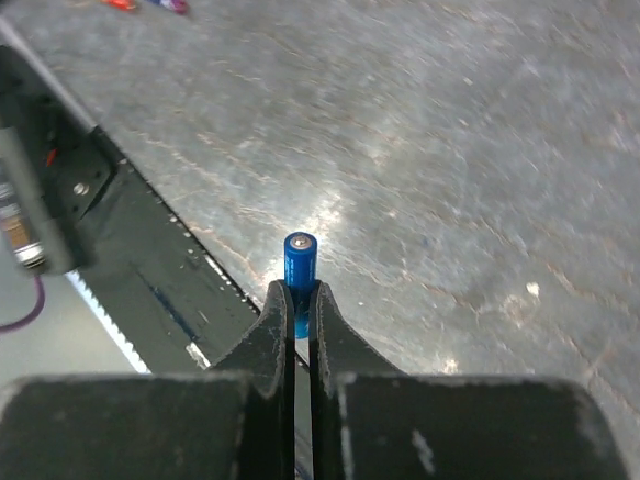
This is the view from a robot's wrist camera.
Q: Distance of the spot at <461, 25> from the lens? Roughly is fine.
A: 11 inches
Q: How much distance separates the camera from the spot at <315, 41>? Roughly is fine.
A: 12 inches
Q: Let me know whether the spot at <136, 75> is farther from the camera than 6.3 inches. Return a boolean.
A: true
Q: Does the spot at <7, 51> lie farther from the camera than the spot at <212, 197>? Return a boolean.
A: true
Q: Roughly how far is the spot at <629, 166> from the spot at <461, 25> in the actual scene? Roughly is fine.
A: 5 inches
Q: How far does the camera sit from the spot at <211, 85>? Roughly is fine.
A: 13 inches
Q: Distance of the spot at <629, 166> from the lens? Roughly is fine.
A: 10 inches
